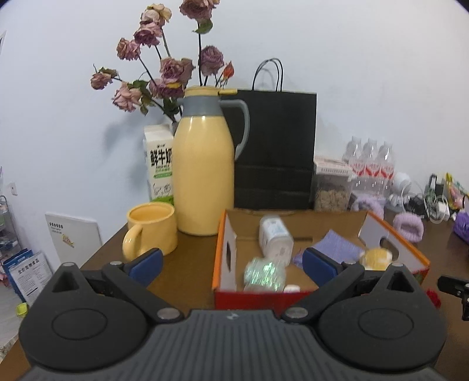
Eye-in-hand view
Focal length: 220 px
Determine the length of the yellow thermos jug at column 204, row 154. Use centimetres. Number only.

31.1

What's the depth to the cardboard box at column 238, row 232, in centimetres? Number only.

44.4

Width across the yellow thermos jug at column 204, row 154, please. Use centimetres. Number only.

12.9

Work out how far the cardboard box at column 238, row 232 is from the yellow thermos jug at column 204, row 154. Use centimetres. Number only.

17.1

